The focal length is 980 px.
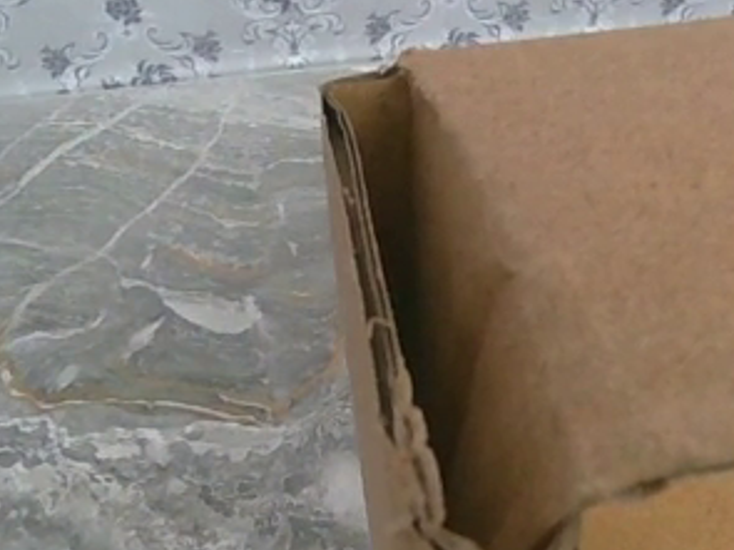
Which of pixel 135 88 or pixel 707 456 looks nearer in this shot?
pixel 707 456

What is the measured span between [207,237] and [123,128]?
0.059 metres

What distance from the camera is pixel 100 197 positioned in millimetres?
311

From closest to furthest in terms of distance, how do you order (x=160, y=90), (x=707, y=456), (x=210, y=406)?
(x=707, y=456) → (x=210, y=406) → (x=160, y=90)

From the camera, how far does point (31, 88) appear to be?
36.6 centimetres

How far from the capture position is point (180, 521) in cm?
23.7

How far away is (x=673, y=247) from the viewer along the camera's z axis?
0.232 ft

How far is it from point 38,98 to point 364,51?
117 millimetres

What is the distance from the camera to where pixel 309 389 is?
262 mm

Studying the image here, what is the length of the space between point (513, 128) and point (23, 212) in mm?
249

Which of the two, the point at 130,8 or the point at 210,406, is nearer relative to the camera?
the point at 210,406

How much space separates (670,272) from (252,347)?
0.210 meters

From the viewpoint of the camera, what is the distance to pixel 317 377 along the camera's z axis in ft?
0.866

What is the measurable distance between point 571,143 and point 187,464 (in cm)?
18.4

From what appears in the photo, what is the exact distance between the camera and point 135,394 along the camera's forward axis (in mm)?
261

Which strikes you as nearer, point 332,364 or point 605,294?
point 605,294

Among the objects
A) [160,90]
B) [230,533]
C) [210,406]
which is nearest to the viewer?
[230,533]

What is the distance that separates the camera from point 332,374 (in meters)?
0.264

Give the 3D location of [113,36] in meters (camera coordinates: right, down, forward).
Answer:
(-0.088, -0.083, 0.356)

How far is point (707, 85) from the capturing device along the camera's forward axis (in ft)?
0.302

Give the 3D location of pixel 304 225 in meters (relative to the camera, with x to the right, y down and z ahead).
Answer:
(-0.019, -0.015, 0.301)

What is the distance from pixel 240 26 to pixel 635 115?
29.0 centimetres

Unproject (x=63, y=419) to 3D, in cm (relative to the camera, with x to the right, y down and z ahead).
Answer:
(-7.9, 3.8, 25.7)
